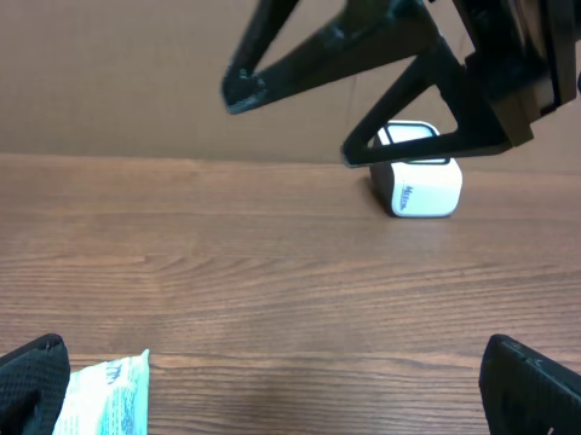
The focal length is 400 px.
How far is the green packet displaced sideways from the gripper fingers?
left 9.4 cm
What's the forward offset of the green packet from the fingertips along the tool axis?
8.9 cm
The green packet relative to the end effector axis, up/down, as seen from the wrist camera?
down 12.4 cm
